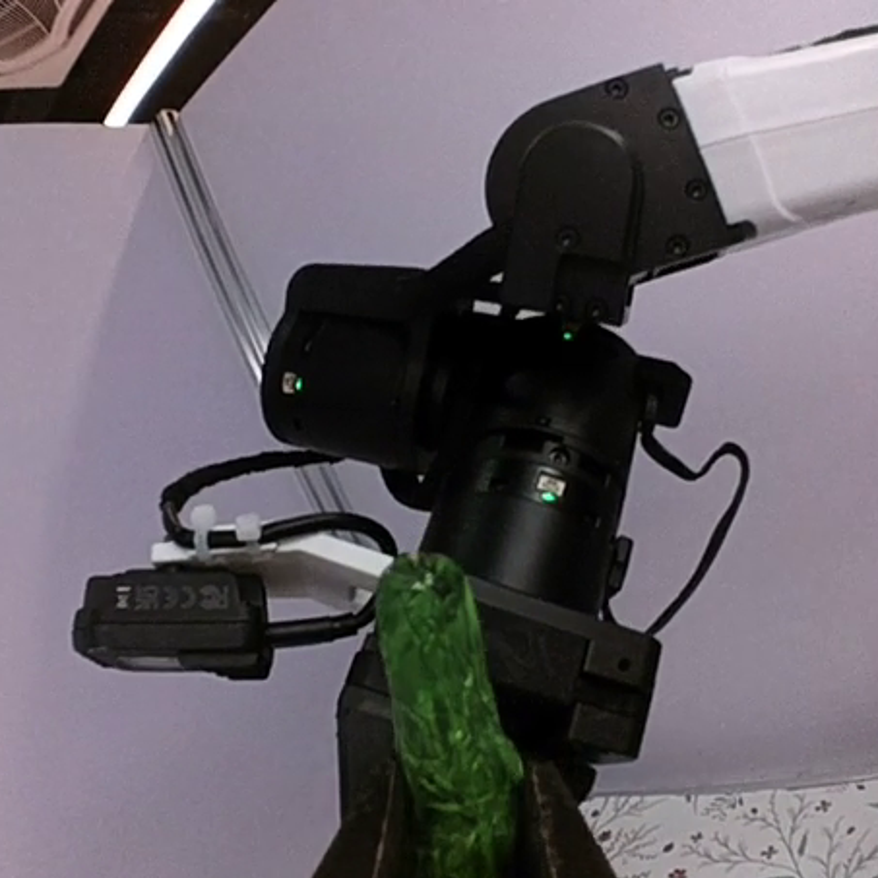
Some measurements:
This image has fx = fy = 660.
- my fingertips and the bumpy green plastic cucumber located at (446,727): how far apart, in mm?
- 15 millimetres
